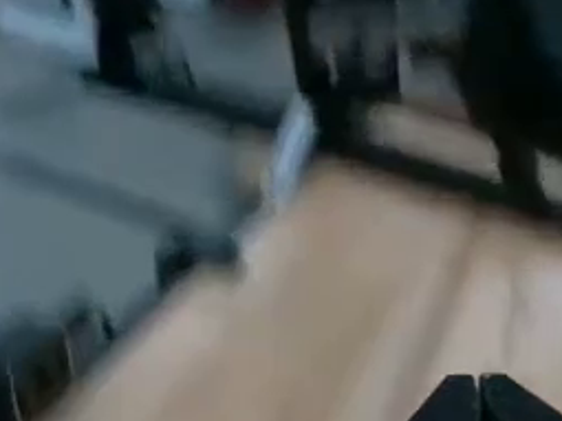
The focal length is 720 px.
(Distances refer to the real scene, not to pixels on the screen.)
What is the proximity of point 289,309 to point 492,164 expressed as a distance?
329mm

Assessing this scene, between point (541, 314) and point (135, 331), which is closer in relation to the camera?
point (135, 331)

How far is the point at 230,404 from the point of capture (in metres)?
0.418

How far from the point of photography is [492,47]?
0.646ft

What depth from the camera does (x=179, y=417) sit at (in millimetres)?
404

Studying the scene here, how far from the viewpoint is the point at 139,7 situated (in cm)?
77.7

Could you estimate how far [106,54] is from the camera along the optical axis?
0.799m

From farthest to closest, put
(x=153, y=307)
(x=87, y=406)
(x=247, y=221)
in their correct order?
(x=247, y=221)
(x=153, y=307)
(x=87, y=406)

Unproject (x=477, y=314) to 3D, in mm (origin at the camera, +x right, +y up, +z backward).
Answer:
(150, -79, -527)

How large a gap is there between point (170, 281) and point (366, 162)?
0.285 metres

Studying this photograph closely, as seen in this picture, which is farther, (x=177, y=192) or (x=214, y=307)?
(x=177, y=192)

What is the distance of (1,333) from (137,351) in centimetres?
9.5

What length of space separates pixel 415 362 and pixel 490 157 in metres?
0.346

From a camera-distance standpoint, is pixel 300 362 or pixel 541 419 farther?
pixel 300 362

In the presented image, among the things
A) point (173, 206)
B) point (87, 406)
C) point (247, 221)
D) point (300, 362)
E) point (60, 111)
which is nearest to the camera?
point (87, 406)

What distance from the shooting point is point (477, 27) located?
0.648ft

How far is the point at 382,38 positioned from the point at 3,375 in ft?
0.821

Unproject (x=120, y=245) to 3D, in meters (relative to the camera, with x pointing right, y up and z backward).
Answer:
(-0.420, -0.099, -2.016)

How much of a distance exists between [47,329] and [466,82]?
0.263 m

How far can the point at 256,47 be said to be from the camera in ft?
11.657

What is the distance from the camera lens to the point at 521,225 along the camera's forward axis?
66.7cm

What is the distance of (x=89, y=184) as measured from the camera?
7.470 feet

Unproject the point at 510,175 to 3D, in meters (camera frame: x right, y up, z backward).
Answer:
(0.226, 0.036, -0.685)
